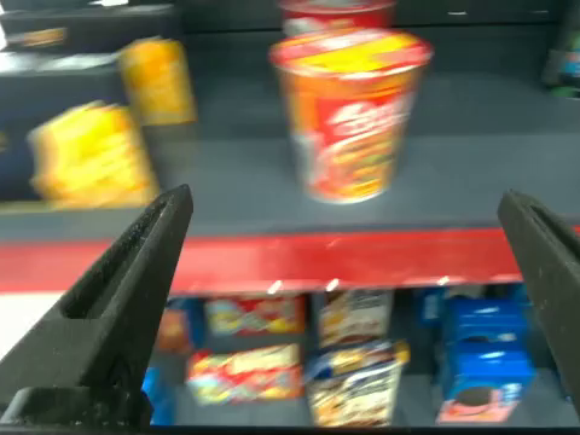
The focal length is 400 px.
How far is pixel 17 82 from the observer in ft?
0.872

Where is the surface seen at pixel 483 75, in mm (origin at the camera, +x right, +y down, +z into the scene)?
(243, -177, 482)

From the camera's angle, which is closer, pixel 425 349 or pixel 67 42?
pixel 67 42

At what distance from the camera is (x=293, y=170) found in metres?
0.354

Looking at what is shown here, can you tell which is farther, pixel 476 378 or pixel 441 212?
pixel 476 378

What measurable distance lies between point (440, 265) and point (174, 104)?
302mm

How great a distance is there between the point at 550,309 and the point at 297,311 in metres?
0.559

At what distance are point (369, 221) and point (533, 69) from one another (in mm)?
373

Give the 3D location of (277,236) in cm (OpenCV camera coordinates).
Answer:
(-0.9, 1.4, 30.1)

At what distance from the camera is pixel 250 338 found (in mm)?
647

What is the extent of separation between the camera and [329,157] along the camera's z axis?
29.5 centimetres

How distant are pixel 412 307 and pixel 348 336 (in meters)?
0.164

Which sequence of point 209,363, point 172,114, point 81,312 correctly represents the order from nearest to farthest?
1. point 81,312
2. point 172,114
3. point 209,363

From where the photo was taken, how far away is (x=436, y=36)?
493 mm

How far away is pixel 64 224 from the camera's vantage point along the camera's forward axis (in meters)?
0.312

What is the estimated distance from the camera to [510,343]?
540mm

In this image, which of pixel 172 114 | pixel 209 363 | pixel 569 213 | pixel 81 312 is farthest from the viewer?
pixel 209 363

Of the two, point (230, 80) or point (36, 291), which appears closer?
point (36, 291)

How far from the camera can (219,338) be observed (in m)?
0.648

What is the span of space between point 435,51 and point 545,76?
13.9 centimetres

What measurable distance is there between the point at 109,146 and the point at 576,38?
0.487m

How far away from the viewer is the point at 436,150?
0.368 meters

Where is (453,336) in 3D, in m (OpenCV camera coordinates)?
(0.242, 0.176, 0.567)
